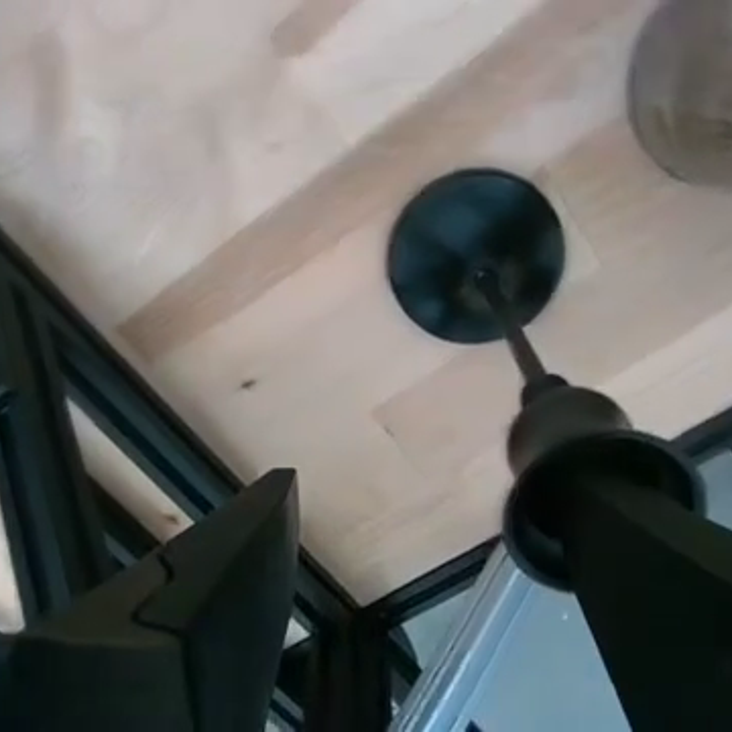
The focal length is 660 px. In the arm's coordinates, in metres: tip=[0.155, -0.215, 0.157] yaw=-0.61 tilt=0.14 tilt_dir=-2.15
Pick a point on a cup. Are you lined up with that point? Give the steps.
Cup: at (570, 452)
Where the gripper would land: (386, 224)
Gap right in the picture: about 0.022 m
Gap up in the picture: about 0.010 m (as if seen from straight overhead; perspective puts the point's pixel below the landing spot)
Picture right, in the arm's axes = (cos(yaw), sin(yaw)) = (cos(-0.61), sin(-0.61)) = (0.820, -0.573)
Picture up, in the arm's axes = (-sin(yaw), cos(yaw)) = (0.573, 0.820)
Move = gap right * picture right + gap up * picture up = 0.022 * (0.820, -0.573) + 0.010 * (0.573, 0.820) = (0.024, -0.004) m
Goal = tip + move = (0.155, -0.215) + (0.024, -0.004) = (0.179, -0.219) m
Distance to move = sqrt(0.024^2 + (-0.004)^2) = 0.024 m
Lined up (within 0.02 m)? 0.024 >= 0.02, so no
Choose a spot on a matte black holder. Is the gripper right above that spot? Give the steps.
Matte black holder: at (474, 249)
Where the gripper would land: (386, 224)
Gap right in the picture: about 0.034 m
Gap up in the picture: about -0.009 m
Picture right, in the arm's axes = (cos(yaw), sin(yaw)) = (cos(-0.61), sin(-0.61)) = (0.820, -0.573)
Picture up, in the arm's axes = (-sin(yaw), cos(yaw)) = (0.573, 0.820)
Move = gap right * picture right + gap up * picture up = 0.034 * (0.820, -0.573) + (-0.009) * (0.573, 0.820) = (0.023, -0.027) m
Goal = tip + move = (0.155, -0.215) + (0.023, -0.027) = (0.178, -0.242) m
Distance to move = sqrt(0.023^2 + (-0.027)^2) = 0.035 m
Lined up (within 0.02 m)? 0.035 >= 0.02, so no
